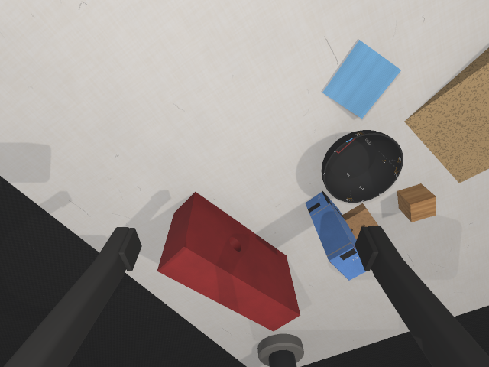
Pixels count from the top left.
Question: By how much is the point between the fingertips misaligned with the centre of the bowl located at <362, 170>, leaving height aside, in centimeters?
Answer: 14cm.

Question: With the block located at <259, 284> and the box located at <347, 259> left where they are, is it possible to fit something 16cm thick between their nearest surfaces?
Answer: No.

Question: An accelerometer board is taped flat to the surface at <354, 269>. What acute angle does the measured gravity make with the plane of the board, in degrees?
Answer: 90°.

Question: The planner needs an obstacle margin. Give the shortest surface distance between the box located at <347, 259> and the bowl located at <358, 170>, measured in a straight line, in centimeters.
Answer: 1cm.

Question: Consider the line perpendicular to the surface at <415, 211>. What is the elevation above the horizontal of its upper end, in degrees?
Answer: 89°.

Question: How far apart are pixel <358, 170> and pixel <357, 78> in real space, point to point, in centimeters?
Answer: 11cm.

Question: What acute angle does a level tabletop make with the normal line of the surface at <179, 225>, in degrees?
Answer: 0°.

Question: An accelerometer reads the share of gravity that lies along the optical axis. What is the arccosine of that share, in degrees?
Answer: 32°.

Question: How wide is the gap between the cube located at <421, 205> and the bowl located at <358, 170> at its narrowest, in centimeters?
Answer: 4cm.

